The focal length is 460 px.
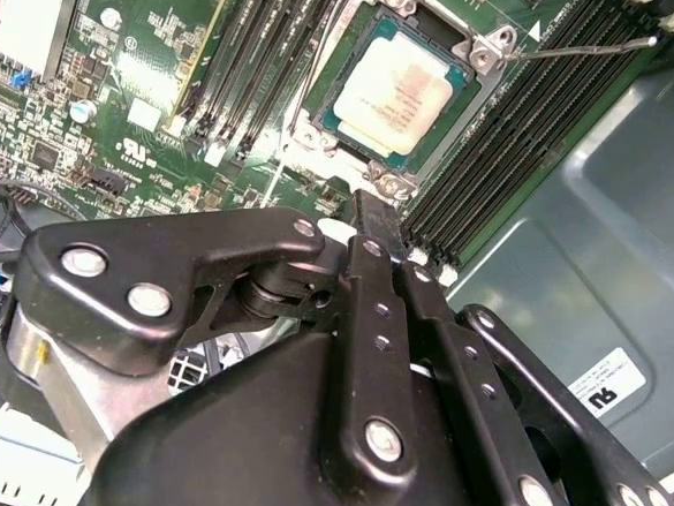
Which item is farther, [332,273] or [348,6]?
[348,6]

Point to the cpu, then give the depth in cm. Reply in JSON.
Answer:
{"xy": [400, 93], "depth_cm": 20.2}

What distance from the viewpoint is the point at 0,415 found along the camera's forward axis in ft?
0.696

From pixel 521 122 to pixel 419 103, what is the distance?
0.052 meters

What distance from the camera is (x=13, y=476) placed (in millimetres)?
231

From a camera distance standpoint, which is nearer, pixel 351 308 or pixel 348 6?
pixel 351 308

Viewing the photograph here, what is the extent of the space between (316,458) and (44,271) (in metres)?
0.046

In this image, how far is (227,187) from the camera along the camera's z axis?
0.769 ft

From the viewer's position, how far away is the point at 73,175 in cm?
22.9

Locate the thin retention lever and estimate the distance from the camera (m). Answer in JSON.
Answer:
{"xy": [588, 50], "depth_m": 0.153}

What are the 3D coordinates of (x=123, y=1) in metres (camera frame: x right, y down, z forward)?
(-0.089, -0.105, 0.189)

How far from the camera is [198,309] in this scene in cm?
9.5

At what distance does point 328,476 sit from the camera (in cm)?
6.0

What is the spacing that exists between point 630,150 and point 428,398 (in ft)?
0.575

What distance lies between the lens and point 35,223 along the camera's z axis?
0.257 m

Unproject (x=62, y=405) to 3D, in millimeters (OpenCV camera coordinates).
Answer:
(-42, 23, 69)

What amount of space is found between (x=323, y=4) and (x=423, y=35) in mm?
44

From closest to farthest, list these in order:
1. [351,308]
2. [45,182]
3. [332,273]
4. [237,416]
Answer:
[237,416] < [351,308] < [332,273] < [45,182]

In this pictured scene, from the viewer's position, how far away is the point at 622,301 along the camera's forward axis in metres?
0.165
